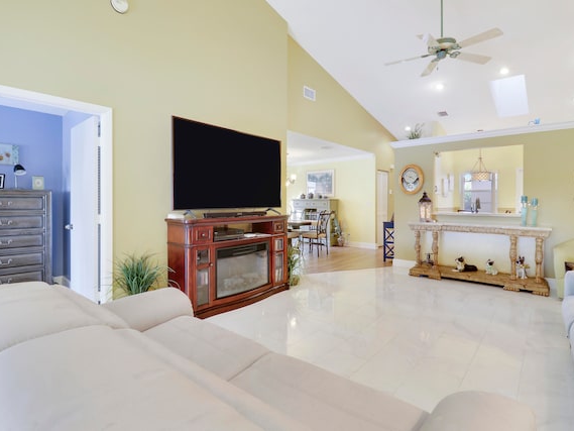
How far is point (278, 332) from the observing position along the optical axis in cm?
296

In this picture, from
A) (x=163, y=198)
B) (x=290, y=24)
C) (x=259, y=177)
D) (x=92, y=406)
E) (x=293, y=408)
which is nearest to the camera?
(x=92, y=406)

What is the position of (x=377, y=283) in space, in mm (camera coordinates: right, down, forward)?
(1343, 1000, 4749)

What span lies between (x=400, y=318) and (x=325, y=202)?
17.8 ft

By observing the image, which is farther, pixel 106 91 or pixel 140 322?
pixel 106 91

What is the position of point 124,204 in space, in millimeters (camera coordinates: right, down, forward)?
(-1613, -110, 3176)

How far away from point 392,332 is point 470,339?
2.09ft

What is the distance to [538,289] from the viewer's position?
4129 millimetres

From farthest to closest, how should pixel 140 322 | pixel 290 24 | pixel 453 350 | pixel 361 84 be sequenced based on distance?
pixel 361 84 → pixel 290 24 → pixel 453 350 → pixel 140 322

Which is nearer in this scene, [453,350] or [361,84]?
[453,350]

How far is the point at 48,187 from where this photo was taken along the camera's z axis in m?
4.36

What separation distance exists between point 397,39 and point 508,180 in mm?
6173

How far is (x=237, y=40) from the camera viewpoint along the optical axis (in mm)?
4196

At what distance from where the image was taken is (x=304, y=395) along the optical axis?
1182mm

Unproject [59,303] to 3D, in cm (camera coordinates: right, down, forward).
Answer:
(-75, 29, 106)

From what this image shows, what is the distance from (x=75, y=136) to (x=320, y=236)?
5.06 meters

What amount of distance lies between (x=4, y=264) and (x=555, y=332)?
18.9 ft

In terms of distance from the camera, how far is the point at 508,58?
185 inches

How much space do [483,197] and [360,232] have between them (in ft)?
12.9

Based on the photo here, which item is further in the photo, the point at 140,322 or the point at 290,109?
the point at 290,109

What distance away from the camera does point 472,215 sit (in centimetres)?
507

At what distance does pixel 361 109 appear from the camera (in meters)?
7.29

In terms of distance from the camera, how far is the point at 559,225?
14.5 feet
